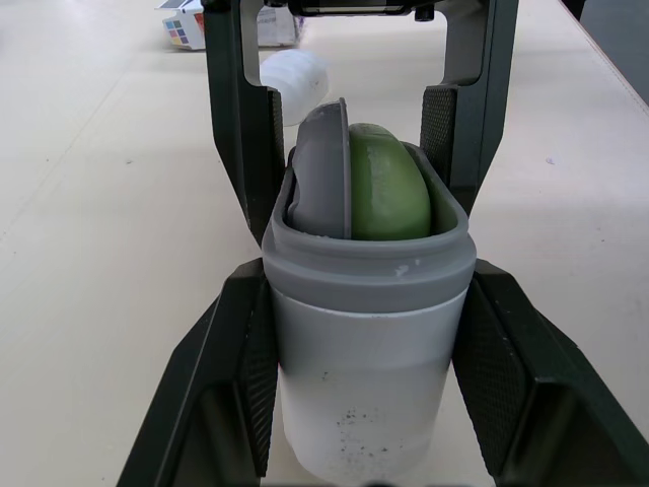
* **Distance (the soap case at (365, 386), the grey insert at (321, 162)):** 4.4 centimetres
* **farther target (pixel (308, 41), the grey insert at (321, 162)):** Pixel (308, 41)
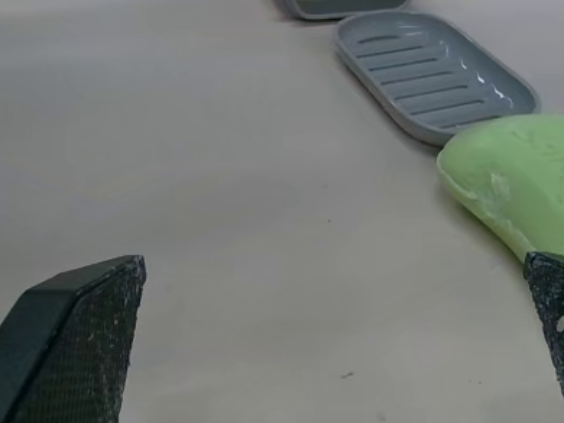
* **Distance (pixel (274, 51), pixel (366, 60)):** 4.2 centimetres
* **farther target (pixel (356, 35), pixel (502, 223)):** Pixel (356, 35)
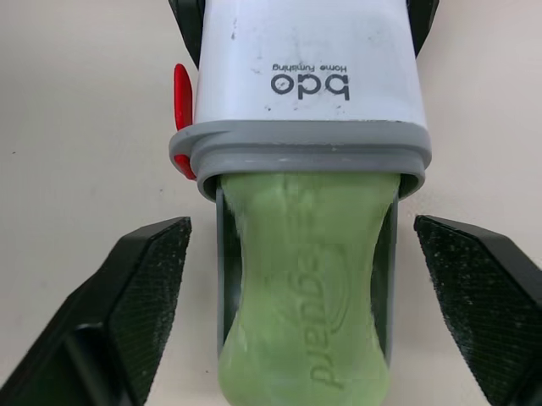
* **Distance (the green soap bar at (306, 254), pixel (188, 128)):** 4.3 centimetres
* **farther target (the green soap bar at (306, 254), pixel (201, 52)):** Pixel (201, 52)
